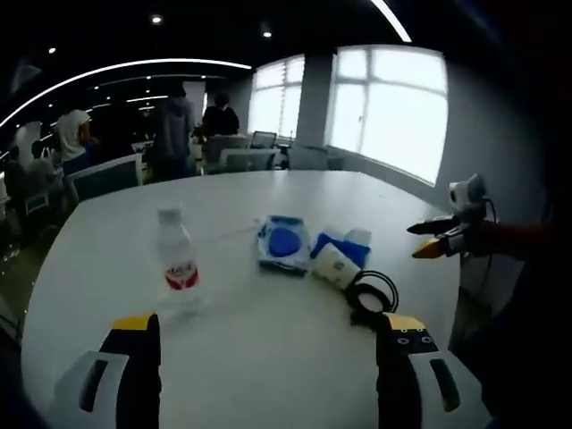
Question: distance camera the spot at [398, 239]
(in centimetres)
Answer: approx. 55.3 cm

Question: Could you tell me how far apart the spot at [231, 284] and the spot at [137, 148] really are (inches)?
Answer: approx. 89.3 in

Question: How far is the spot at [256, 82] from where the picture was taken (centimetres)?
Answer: approx. 407.9 cm

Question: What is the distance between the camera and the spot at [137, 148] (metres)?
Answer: approx. 1.644 m

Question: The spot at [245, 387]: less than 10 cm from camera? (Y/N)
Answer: N

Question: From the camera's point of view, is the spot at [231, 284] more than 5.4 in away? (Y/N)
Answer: Y

